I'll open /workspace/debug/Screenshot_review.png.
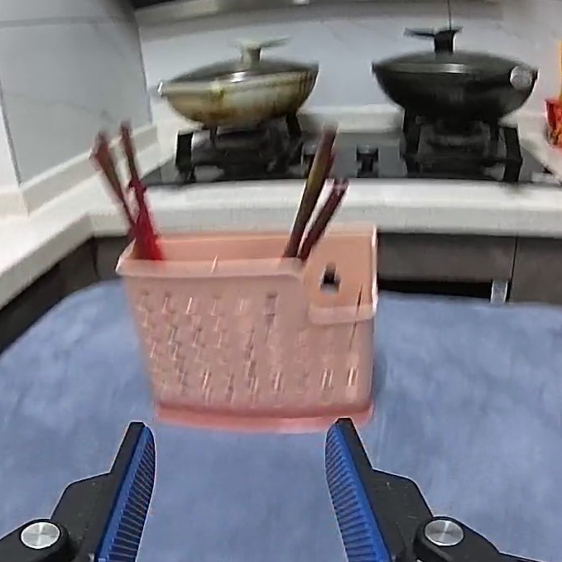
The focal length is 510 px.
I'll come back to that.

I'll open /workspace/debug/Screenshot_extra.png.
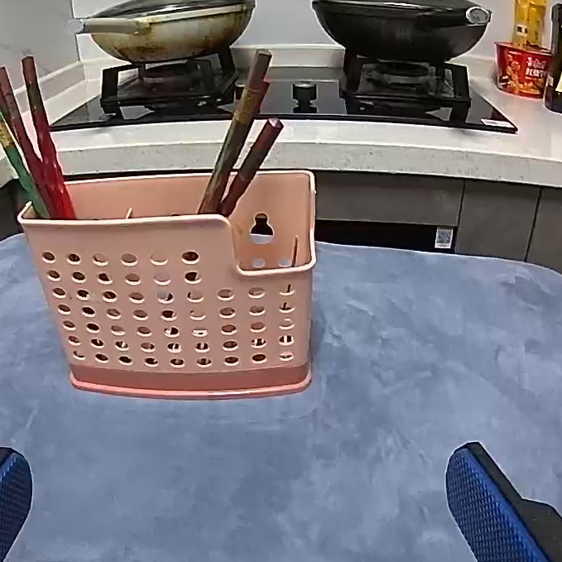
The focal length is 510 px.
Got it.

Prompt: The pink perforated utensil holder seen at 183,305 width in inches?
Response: 7.0 inches

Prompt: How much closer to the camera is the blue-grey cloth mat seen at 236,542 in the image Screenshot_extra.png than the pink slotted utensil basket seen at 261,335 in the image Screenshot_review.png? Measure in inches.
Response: 3.6 inches

